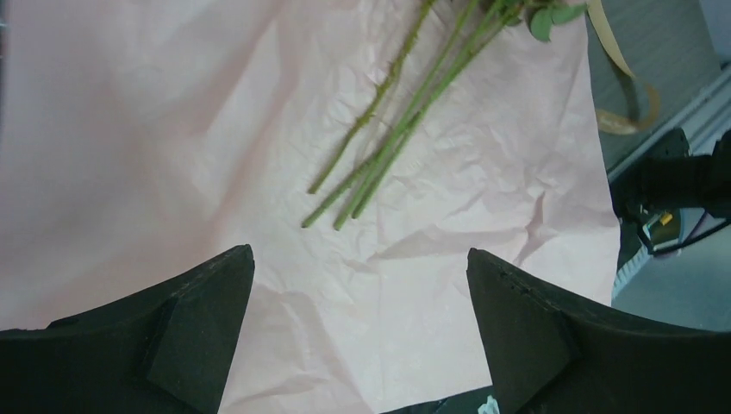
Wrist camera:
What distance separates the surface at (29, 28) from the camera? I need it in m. Roughly 0.188 m.
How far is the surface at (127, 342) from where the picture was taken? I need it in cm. Roughly 7.1 cm from the viewpoint.
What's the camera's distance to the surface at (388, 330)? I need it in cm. Its depth is about 32.7 cm.
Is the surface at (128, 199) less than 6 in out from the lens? no
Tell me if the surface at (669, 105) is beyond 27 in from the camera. no
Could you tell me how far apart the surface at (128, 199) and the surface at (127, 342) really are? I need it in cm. About 20.1 cm, straight-line.
